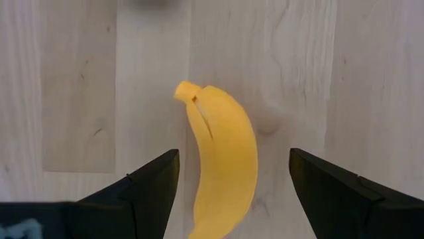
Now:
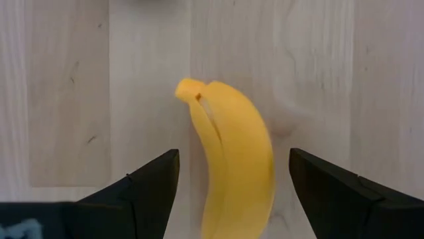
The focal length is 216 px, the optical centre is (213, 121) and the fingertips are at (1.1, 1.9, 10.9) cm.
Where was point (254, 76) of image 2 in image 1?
[244, 80]
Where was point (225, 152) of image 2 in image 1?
[217, 151]
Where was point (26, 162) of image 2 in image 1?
[40, 149]
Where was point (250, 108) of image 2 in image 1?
[240, 111]
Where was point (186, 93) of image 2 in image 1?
[184, 95]
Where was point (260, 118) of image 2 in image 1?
[248, 120]
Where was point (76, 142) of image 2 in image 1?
[83, 134]
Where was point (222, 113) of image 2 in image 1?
[215, 115]
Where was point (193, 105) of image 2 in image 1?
[190, 106]
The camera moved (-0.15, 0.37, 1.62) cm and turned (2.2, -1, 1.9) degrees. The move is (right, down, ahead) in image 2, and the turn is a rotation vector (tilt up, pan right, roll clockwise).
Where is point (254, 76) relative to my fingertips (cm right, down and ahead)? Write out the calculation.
Same point in image 1: (244, 80)
Lens distortion: small
With the camera's turn undone = (244, 80) rotated by (-2.2, 1, -1.9) degrees = (246, 87)
Shift in y = 87 − 76 = 11 px
Pixels from centre = 87 − 121 = -34 px
Depth = (focal length × move down − pixels from centre × move ahead) ÷ shift = (216 × 0.37 − (-34) × 1.62) ÷ 11 = (79.92 − (-55.08)) ÷ 11 = 135 ÷ 11 = 12.3 cm
Right of the camera = (x − centre x) × depth ÷ focal length = (254 − 213) × 12.3 ÷ 216 = 2.3 cm
Down from the camera = (y − centre y) × depth ÷ focal length = (76 − 121) × 12.3 ÷ 216 = -2.6 cm
Offset = (right, down, depth) − fingertips = (2.3, -2.6, 12.3) − (1.1, 1.9, 10.9) = (1.2, -4.5, 1.4) cm
Between the fingers? no
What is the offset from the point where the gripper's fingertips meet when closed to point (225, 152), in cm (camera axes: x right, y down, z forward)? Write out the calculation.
Same point in image 1: (217, 151)
Lens distortion: small
With the camera's turn undone = (217, 151) rotated by (-2.2, 1, -1.9) degrees = (222, 159)
Shift in y = 159 − 152 = 7 px, too small to triangulate
Estimated depth ≈ 9.2 cm
Right of the camera = (x − centre x) × depth ÷ focal length = (225 − 213) × 9.2 ÷ 216 = 0.5 cm
Down from the camera = (y − centre y) × depth ÷ focal length = (152 − 121) × 9.2 ÷ 216 = 1.3 cm
Offset = (right, down, depth) − fingertips = (0.5, 1.3, 9.2) − (1.1, 1.9, 10.9) = (-0.6, -0.6, -1.7) cm
Between the fingers? maybe
